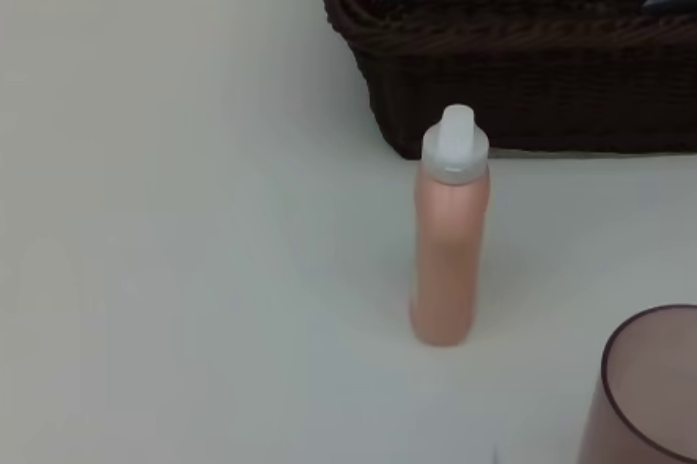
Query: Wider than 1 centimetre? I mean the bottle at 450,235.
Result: yes
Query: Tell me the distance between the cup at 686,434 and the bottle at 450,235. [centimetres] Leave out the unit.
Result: 13.0
